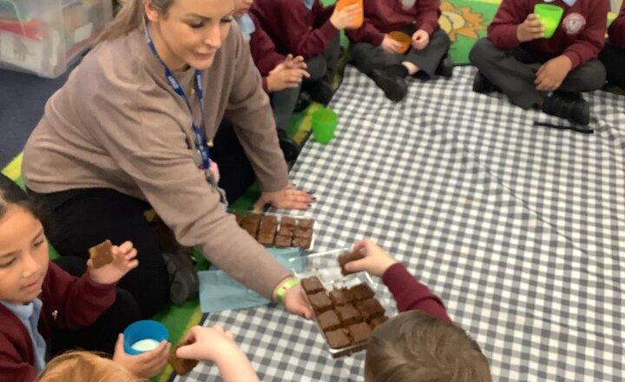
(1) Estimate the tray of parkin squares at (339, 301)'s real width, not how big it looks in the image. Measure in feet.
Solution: Around 0.5 feet, I'd say.
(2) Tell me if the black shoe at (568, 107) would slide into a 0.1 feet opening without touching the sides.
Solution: No.
